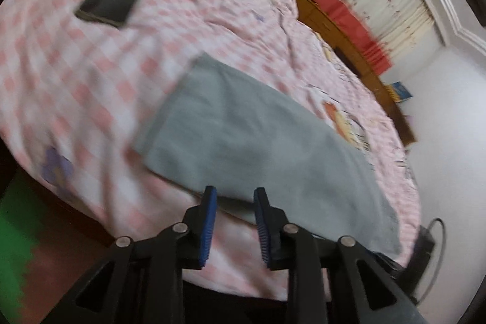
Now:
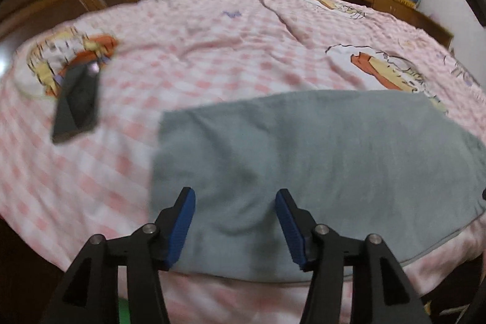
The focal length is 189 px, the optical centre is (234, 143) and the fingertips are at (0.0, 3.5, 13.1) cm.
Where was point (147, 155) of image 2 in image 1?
[176, 70]
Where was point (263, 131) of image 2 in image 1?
[263, 103]
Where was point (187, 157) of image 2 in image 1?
[208, 90]
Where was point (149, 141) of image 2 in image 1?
[181, 62]
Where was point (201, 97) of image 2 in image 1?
[223, 60]
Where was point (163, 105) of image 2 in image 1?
[199, 45]
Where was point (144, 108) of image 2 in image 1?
[184, 38]
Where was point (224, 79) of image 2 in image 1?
[237, 58]
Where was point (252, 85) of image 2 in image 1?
[257, 75]
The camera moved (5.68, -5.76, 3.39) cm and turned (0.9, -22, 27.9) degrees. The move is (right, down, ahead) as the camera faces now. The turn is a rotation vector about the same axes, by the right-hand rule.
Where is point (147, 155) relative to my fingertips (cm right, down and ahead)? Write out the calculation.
Match in image 1: (176, 70)
Lens distortion: small
Corrected for the turn = (176, 70) rotated by (-0.9, 22, -27.9) degrees = (223, 95)
Disparity in x = 223 − 147 = 76 px
Pixels from centre = 223 − 234 = -11 px
Depth = (focal length × move right − pixels from centre × move ahead) ÷ disparity = (189 × 5.68 − (-11) × 3.39) ÷ 76 = (1073.52 − (-37.29)) ÷ 76 = 1110.81 ÷ 76 = 14.6 cm
Right of the camera ≈ -7.2 cm
Down from the camera ≈ 1.0 cm
Offset = (right, down, depth) − fingertips = (-7.2, 1.0, 14.6) − (0.0, 3.5, 13.1) = (-7.2, -2.5, 1.5) cm
If I closed now, would that point be between the fingertips? no
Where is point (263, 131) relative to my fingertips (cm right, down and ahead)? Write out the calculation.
Match in image 1: (263, 103)
Lens distortion: small
Corrected for the turn = (263, 103) rotated by (-0.9, 22, -27.9) degrees = (317, 73)
Disparity in y = 73 − 131 = -58 px
Pixels from centre = 73 − 143 = -70 px
Depth = (focal length × move down − pixels from centre × move ahead) ÷ disparity = (189 × (-5.76) − (-70) × 3.39) ÷ (-58) = (-1088.64 − (-237.3)) ÷ (-58) = -851.34 ÷ (-58) = 14.7 cm
Right of the camera = (x − centre x) × depth ÷ focal length = (263 − 234) × 14.7 ÷ 189 = 2.3 cm
Down from the camera = (y − centre y) × depth ÷ focal length = (131 − 143) × 14.7 ÷ 189 = -0.9 cm
Offset = (right, down, depth) − fingertips = (2.3, -0.9, 14.7) − (0.0, 3.5, 13.1) = (2.3, -4.4, 1.6) cm
If I closed now, would that point be between the fingertips? no
